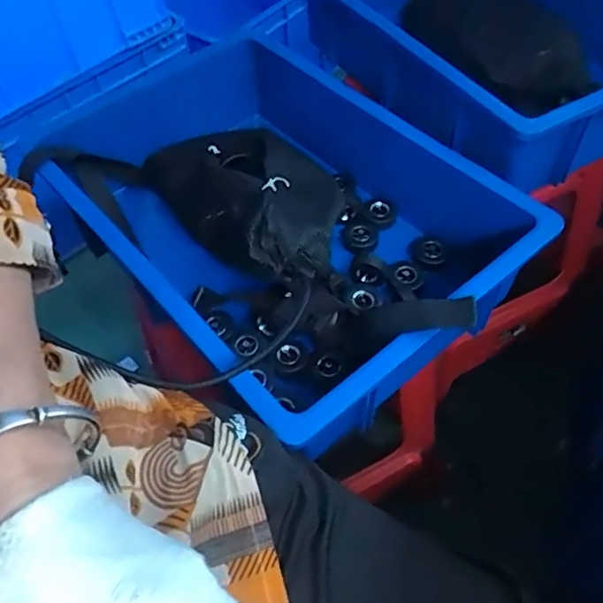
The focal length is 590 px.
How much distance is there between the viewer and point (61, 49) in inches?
39.09

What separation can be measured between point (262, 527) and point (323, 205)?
1.028 feet

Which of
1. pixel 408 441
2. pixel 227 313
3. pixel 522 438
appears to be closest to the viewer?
pixel 227 313

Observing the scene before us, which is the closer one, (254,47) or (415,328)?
(415,328)

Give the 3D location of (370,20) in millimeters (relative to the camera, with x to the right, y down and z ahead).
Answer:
(77, -317, 671)

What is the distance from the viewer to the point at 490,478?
96.3 centimetres

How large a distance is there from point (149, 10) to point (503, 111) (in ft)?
2.628

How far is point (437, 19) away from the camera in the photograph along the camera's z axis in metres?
0.920

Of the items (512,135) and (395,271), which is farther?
(395,271)

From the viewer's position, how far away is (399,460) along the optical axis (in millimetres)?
805

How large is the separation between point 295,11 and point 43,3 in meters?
0.546

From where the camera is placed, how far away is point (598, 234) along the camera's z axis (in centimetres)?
99.4

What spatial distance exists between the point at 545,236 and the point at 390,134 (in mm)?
191

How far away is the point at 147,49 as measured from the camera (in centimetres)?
114.3

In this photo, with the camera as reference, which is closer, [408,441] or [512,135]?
[512,135]

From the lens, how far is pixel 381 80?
701 mm

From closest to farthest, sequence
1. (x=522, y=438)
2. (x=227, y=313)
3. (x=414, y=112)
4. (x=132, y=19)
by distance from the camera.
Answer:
(x=227, y=313) → (x=414, y=112) → (x=522, y=438) → (x=132, y=19)

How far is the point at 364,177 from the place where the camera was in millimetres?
677

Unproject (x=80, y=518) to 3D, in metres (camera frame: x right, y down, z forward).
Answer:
(-0.083, 0.082, 0.225)

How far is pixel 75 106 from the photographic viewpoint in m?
1.073

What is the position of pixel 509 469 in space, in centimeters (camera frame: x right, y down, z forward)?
(33.4, 27.0, 95.3)

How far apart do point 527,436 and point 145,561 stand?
85.0 cm

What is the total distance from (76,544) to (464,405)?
0.859 m
